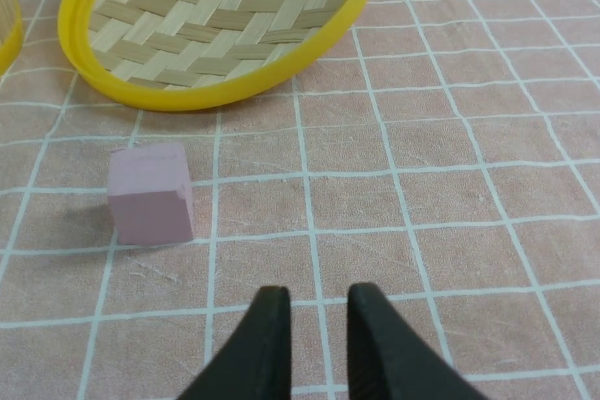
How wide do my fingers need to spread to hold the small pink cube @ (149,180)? about 36 millimetres
